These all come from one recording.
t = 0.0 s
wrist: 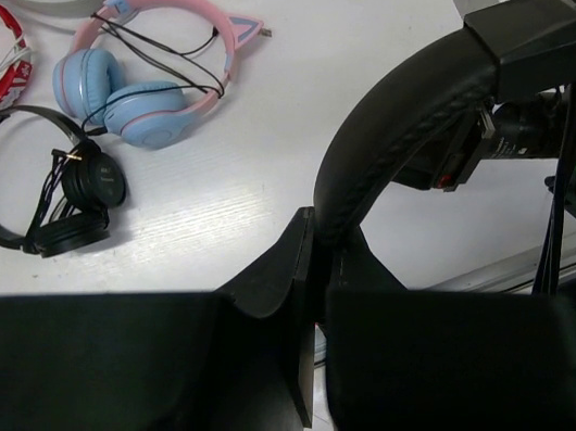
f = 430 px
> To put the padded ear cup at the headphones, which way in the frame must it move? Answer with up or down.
down
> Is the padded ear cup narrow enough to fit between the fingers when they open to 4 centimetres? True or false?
false
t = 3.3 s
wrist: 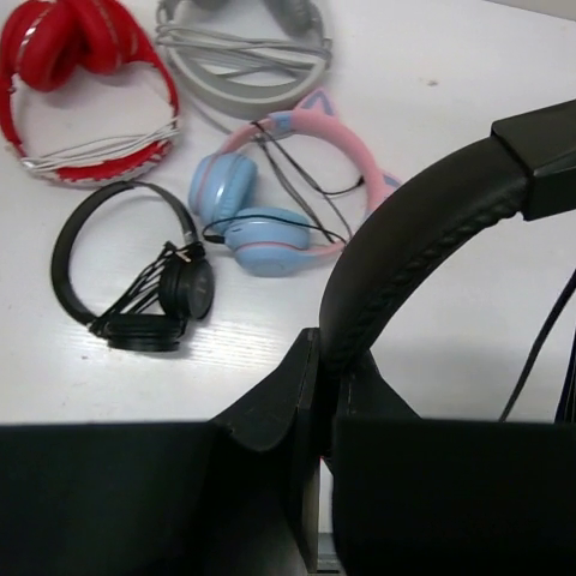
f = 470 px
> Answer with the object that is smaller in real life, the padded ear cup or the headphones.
padded ear cup
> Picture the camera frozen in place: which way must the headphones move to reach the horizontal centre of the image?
right
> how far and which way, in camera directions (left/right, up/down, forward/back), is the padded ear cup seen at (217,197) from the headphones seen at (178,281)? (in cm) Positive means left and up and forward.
[-3.5, +8.2, +1.0]
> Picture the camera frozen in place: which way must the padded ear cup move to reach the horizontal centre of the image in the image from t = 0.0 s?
right
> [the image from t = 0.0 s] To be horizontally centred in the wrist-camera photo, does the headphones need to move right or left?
right
